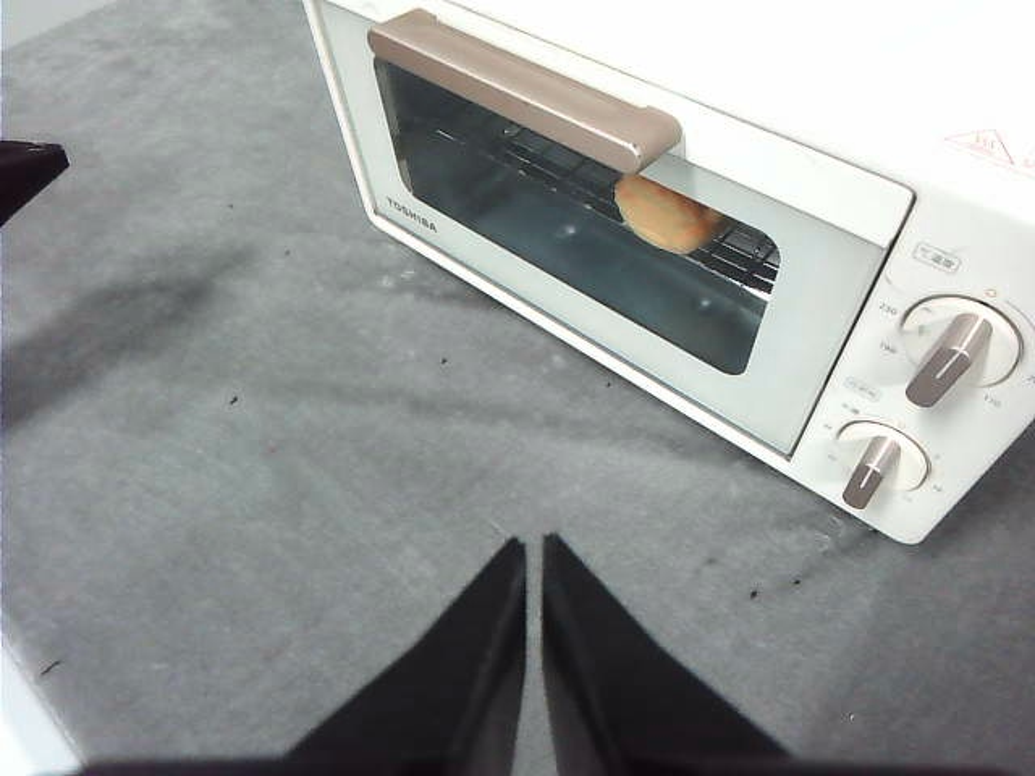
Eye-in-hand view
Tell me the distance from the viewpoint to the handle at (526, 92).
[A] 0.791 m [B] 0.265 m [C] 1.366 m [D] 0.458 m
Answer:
B
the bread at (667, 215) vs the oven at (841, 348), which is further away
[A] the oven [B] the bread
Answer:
B
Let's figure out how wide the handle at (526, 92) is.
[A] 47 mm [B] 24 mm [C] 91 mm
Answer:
B
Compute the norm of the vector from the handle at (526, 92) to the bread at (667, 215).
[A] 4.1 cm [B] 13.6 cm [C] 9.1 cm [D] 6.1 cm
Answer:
C
